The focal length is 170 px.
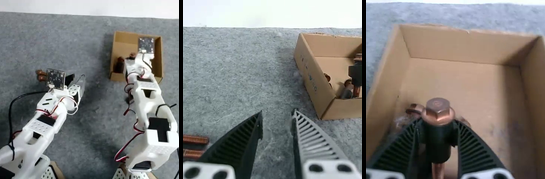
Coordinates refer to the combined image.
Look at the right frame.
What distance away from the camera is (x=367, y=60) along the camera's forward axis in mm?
216

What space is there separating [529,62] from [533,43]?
20 mm

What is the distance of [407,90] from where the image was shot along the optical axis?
19.5 centimetres

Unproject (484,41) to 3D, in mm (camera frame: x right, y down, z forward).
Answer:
(32, -53, 189)

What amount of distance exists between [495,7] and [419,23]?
13.3 centimetres

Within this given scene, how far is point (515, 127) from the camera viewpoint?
178 mm

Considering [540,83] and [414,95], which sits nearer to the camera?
[540,83]

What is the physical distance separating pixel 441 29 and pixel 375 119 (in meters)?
0.110

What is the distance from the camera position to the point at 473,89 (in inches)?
7.90

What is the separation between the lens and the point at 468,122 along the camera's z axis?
0.585 feet

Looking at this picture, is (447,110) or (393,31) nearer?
(447,110)

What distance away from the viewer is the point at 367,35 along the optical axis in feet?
0.791

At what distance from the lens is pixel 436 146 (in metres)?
0.107

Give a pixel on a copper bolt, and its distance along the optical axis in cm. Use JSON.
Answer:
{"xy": [437, 119], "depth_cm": 9.7}

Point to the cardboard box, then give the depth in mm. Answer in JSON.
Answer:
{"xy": [473, 85], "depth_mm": 204}

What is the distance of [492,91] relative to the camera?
20.1cm

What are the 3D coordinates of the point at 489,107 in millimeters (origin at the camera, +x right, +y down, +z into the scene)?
(38, 20, 189)

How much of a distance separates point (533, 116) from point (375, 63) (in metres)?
0.195
